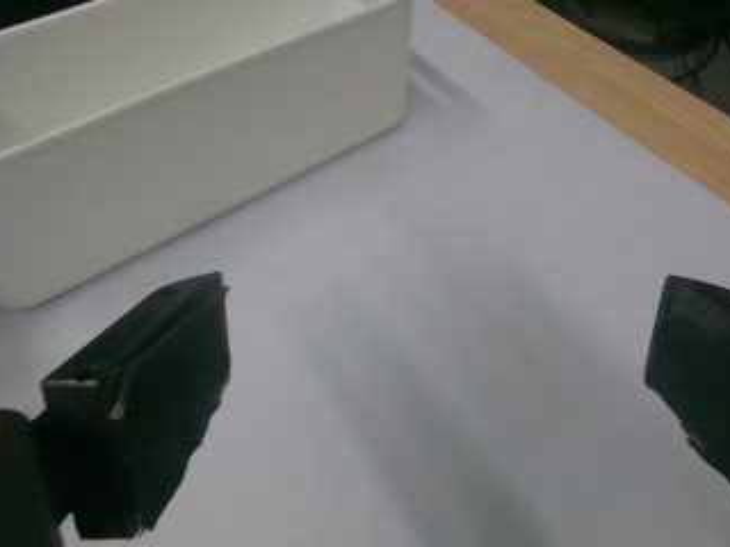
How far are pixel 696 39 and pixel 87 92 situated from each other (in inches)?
66.39

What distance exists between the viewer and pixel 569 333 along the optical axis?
9.88 inches

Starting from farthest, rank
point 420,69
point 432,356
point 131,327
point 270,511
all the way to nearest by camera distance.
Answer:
point 420,69
point 432,356
point 270,511
point 131,327

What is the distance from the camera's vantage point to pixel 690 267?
266 mm

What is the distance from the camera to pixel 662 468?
0.701 ft

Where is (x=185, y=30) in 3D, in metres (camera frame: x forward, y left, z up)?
(0.300, 0.107, 0.146)

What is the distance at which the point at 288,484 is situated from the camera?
22.1 cm

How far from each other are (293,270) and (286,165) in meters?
0.065

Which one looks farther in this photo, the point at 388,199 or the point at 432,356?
the point at 388,199

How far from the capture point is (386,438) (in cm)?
22.9

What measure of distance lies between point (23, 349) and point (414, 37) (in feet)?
1.116

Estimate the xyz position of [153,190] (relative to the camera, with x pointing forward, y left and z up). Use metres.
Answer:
(0.258, 0.108, 0.043)

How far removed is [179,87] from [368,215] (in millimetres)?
123

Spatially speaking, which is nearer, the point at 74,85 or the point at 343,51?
the point at 343,51

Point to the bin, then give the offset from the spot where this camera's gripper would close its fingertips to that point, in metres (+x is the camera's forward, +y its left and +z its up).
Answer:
(135, 172), offset (0.132, 0.124, 0.055)

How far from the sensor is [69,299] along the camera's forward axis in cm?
27.9

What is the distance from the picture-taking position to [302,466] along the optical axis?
22.5cm

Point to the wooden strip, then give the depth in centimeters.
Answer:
(690, 137), 34.4 centimeters

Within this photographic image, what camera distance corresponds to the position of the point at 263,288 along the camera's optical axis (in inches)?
10.90
